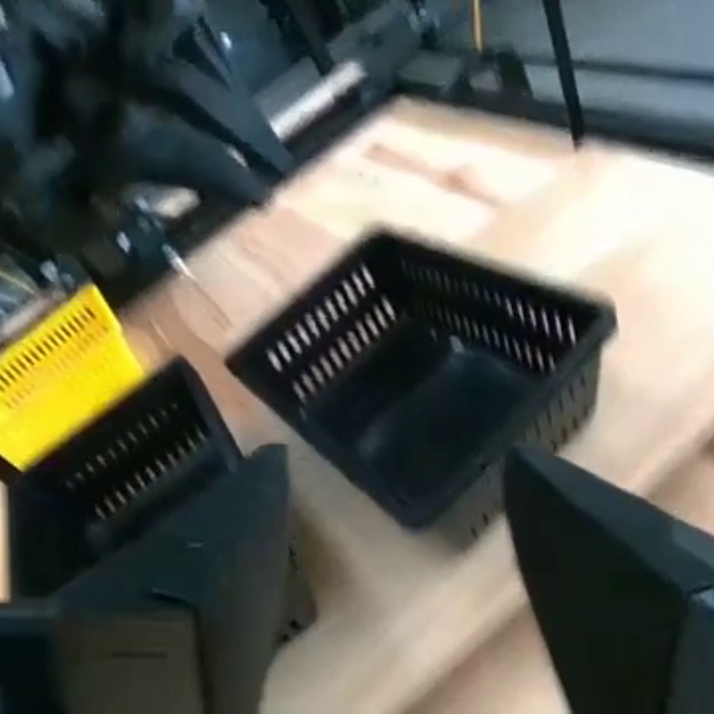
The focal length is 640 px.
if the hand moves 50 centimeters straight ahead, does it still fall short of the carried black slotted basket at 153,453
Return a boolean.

False

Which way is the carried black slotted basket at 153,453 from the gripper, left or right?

Left.

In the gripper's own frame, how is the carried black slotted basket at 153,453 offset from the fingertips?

11.6 centimeters to the left, then 11.8 centimeters down, then 21.8 centimeters forward.

